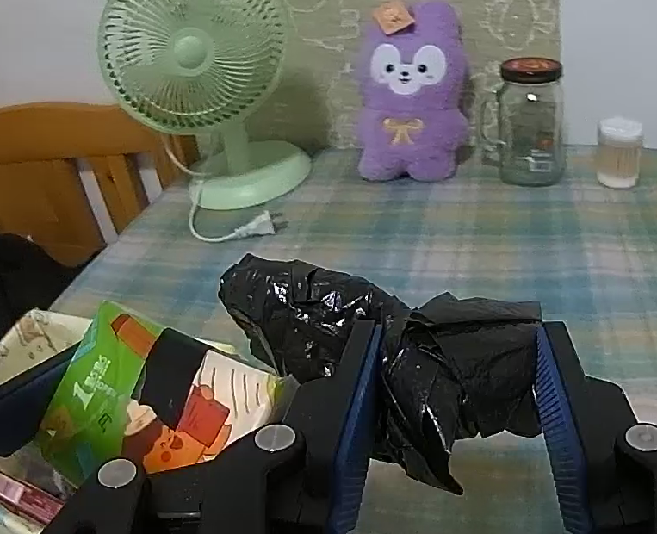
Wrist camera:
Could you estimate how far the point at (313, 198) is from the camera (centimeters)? About 64.2 cm
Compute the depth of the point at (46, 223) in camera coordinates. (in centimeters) About 103.3 cm
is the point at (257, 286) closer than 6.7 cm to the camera Nope
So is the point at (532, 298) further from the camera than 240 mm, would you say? Yep
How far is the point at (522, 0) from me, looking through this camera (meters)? About 0.559 m
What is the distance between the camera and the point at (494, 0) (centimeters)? About 57.1 cm
